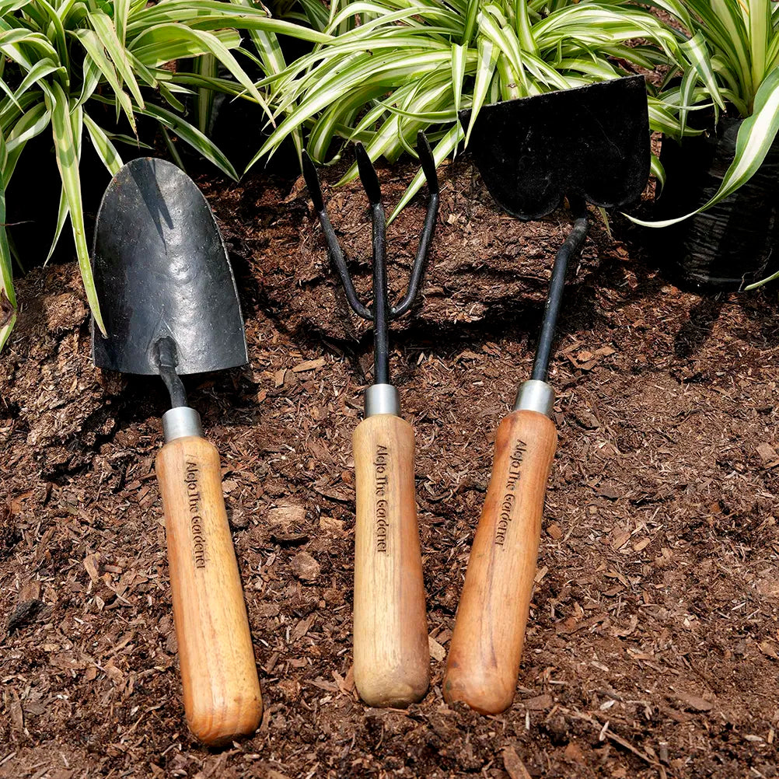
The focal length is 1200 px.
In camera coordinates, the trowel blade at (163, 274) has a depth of 626 millimetres.
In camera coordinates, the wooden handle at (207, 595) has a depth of 514 millimetres.
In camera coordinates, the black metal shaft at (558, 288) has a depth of 589 millimetres.
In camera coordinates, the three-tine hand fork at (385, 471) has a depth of 538 millimetres.
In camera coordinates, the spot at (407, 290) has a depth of 627 millimetres.
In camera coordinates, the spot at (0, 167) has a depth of 599 millimetres.
